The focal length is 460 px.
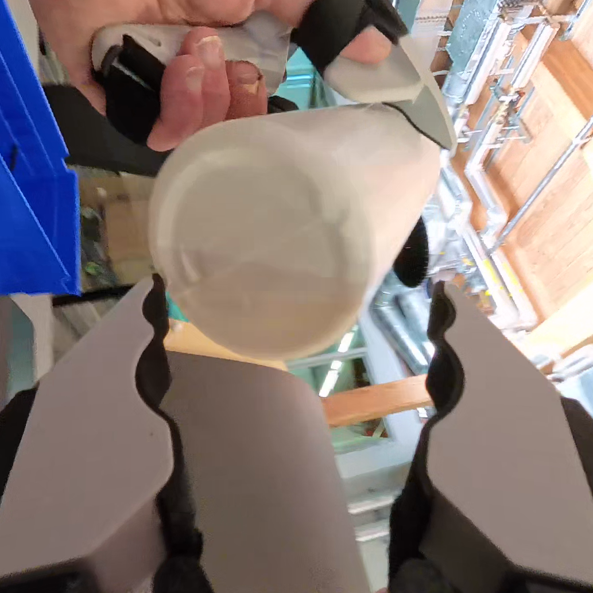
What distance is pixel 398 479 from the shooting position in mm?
4450

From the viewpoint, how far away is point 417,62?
220mm

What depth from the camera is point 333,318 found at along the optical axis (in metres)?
0.132

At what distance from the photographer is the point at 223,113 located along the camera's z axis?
0.207m

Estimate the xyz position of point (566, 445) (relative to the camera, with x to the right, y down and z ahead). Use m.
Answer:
(0.046, 0.026, 0.077)

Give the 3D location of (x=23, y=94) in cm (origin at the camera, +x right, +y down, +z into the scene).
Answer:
(-31.2, -22.6, 54.7)

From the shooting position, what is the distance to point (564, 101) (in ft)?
9.054

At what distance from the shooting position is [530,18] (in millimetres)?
2885

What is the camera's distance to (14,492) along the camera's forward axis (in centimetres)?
6.8

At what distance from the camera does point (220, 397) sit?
44.3cm

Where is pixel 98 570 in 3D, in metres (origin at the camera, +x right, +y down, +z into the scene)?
(-0.026, 0.037, 0.059)

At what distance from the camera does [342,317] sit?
0.131 meters
